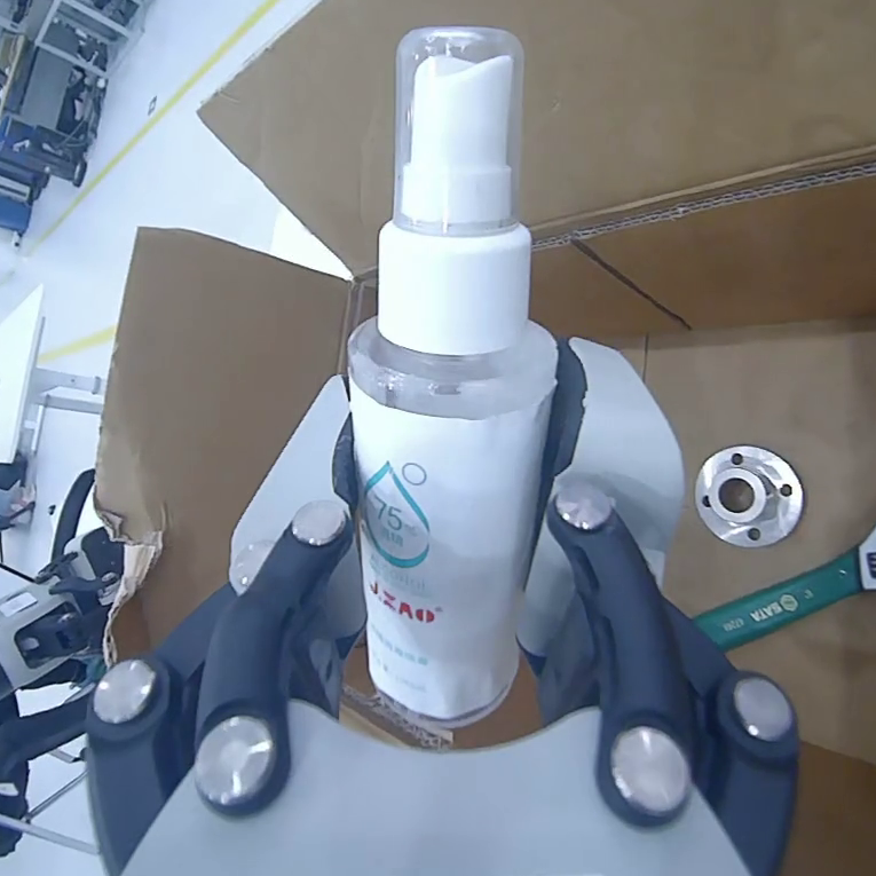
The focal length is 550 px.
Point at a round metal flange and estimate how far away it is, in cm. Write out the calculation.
Location: (751, 496)
Edges: (749, 446), (749, 547)
Apparent size = 547 − 446 = 101 px
True size ≈ 5.7 cm
Depth = focal length × true size ÷ apparent size = 550 × 5.7 ÷ 101 = 31.0 cm
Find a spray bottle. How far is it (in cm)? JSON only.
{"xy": [444, 494], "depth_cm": 10.1}
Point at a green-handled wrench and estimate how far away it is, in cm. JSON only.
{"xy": [820, 588], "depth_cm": 27.2}
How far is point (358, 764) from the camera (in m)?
0.058
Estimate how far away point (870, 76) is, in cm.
14.2
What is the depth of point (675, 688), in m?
0.064
